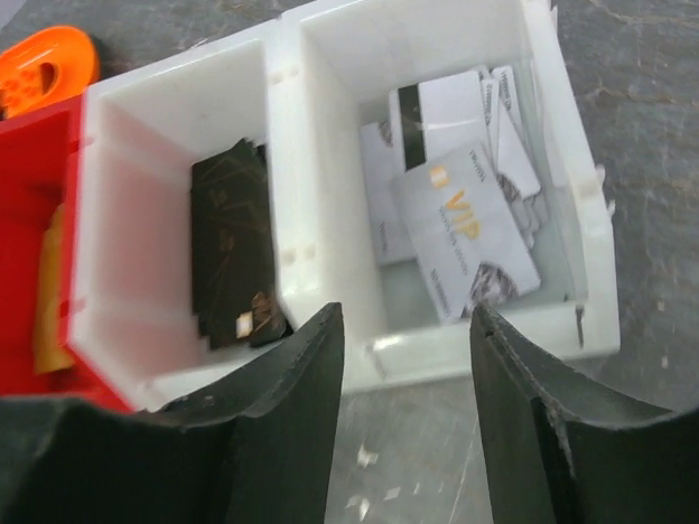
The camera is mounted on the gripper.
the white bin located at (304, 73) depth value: 8.7 inches
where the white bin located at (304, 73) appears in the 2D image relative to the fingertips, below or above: above
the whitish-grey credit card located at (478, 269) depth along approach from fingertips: 2.8 inches
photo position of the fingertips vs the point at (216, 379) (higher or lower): higher
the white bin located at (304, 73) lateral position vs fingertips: left: 1.9 inches
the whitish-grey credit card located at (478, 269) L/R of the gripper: right
